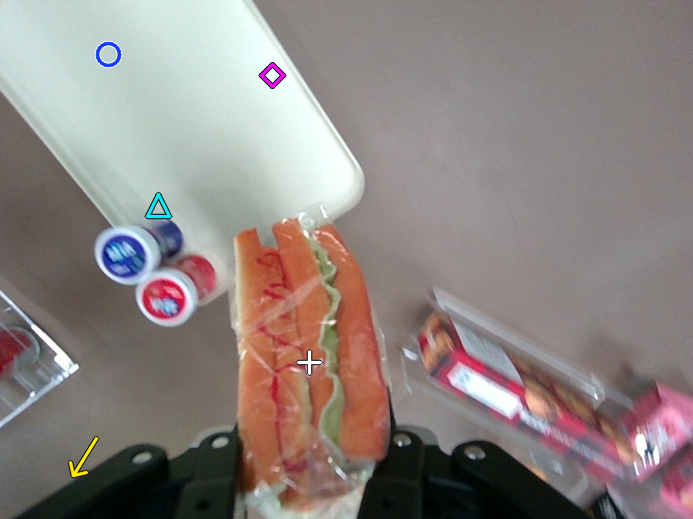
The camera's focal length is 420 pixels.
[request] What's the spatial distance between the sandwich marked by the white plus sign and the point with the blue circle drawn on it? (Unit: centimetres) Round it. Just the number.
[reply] 45
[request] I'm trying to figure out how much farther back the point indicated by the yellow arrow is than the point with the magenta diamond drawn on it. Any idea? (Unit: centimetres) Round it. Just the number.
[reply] 13
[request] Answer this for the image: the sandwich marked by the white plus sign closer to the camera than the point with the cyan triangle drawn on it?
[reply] yes
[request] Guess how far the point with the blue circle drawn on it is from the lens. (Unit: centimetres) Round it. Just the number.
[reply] 43
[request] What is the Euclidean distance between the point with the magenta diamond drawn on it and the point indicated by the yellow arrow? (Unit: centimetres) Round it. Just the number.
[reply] 59
